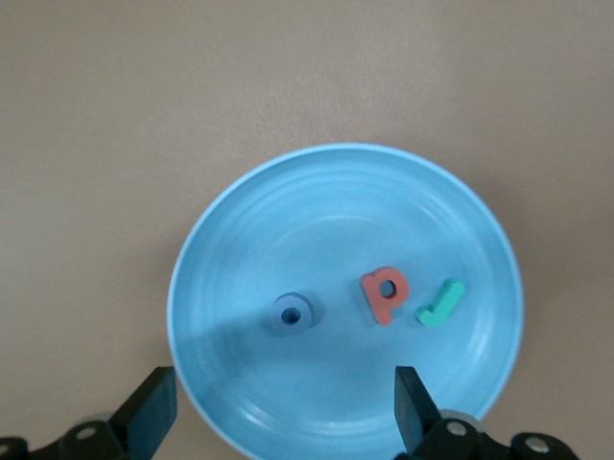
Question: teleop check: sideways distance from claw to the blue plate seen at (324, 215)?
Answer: 1.9 centimeters to the right

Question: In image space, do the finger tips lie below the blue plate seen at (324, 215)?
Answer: yes

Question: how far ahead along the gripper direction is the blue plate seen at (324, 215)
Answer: ~5.8 centimeters

